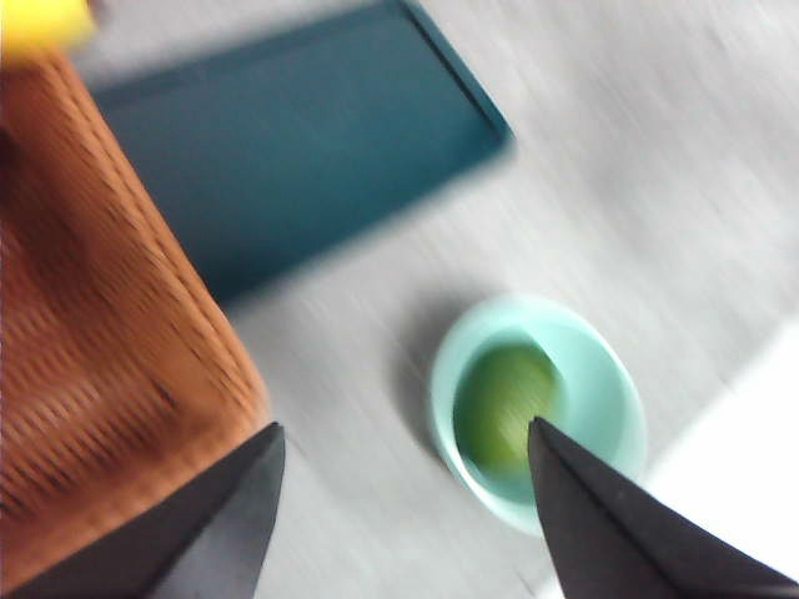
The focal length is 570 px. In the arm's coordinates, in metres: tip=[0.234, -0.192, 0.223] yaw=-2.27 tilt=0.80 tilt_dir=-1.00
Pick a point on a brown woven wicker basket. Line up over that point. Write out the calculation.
Brown woven wicker basket: at (88, 376)
Spot straight below the gripper: (299, 499)
Gap right in the picture ≈ -0.108 m
Gap up in the picture ≈ 0.055 m
Picture right, in the arm's axes = (cos(yaw), sin(yaw)) = (cos(-2.27), sin(-2.27)) = (-0.644, -0.765)
Picture up, in the arm's axes = (-sin(yaw), cos(yaw)) = (0.765, -0.644)
Move = gap right × picture right + gap up × picture up = -0.108 × (-0.644, -0.765) + 0.055 × (0.765, -0.644) = (0.112, 0.047) m
New position = tip + move = (0.234, -0.192) + (0.112, 0.047) = (0.346, -0.145) m
Distance to move = √(0.112² + 0.047²) = 0.121 m
Lined up to begin with (within 0.02 m)? 0.121 ≥ 0.02, so no
